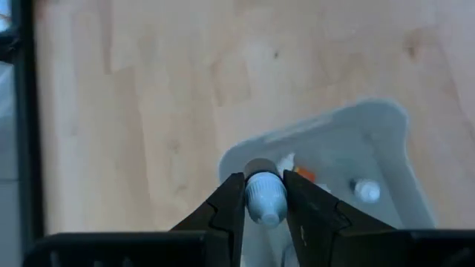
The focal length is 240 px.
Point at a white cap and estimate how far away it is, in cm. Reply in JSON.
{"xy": [266, 193], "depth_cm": 8.6}
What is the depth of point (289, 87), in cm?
25.3
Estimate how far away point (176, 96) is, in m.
0.286
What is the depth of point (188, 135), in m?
0.277
